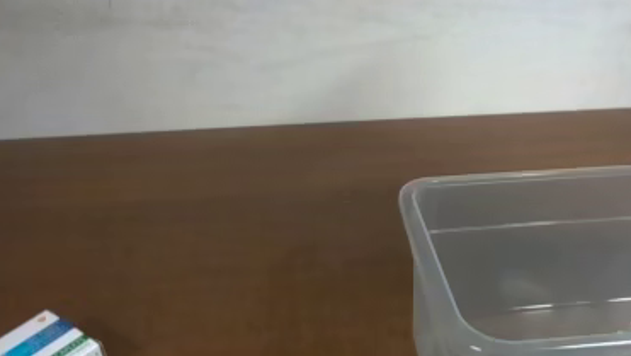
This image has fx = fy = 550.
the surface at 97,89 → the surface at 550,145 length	47.6 centimeters
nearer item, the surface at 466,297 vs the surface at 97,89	The surface at 466,297
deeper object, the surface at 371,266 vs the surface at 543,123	The surface at 543,123
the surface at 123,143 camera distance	59.7 centimeters
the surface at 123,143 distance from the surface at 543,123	45.9 centimeters
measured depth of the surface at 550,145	56.0 centimeters
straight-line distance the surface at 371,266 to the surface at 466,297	8.0 centimeters
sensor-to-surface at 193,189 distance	50.7 centimeters
